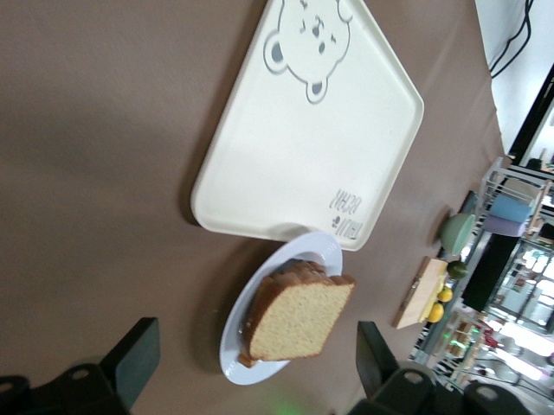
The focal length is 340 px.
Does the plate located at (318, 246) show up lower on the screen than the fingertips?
Nope
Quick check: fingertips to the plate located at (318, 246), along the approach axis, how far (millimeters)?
270 mm
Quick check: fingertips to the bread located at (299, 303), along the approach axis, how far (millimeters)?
200 mm
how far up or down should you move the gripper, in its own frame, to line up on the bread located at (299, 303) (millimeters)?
56 mm down
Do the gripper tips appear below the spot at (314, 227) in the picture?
Yep
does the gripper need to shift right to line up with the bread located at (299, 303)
Yep
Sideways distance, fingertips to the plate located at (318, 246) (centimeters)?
5.9 cm to the right
